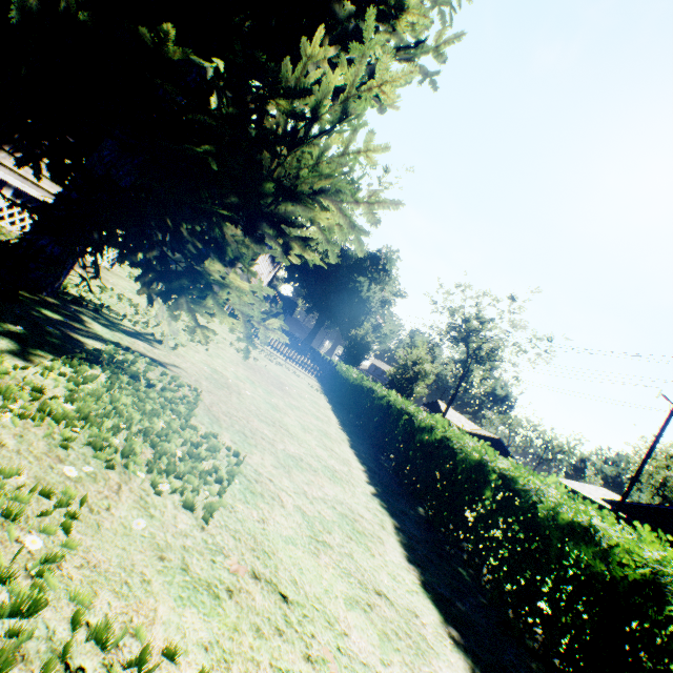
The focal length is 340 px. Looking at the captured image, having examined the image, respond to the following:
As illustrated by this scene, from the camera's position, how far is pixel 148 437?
3137 millimetres

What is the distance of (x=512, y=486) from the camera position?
4812mm

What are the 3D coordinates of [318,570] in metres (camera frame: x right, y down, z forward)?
(-0.16, 1.97, 2.84)

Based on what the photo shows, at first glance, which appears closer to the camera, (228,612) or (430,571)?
(228,612)

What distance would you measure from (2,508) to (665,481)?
75198mm

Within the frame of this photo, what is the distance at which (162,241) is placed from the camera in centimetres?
551

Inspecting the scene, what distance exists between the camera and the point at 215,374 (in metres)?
6.89

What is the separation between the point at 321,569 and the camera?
2881mm

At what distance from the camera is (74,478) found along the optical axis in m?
2.15

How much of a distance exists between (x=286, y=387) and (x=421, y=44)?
8921mm

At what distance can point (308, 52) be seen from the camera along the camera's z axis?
3.80m

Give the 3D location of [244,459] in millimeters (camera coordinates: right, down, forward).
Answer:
(-1071, 1426, 3918)

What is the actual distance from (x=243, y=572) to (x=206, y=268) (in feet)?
13.3

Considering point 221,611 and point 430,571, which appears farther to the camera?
point 430,571

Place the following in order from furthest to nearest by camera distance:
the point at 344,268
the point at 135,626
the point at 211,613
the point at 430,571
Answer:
the point at 344,268 > the point at 430,571 > the point at 211,613 > the point at 135,626

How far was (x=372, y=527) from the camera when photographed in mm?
4473

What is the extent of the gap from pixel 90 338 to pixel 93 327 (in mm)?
551

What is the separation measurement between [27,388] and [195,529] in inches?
70.6

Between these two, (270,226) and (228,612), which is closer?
(228,612)

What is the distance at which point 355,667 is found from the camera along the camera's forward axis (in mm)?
2133

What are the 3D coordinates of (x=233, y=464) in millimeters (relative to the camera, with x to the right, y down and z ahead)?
(-1109, 1382, 3639)

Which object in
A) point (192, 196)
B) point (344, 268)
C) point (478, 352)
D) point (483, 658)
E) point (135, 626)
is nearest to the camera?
point (135, 626)

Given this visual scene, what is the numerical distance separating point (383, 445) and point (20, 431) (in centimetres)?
864
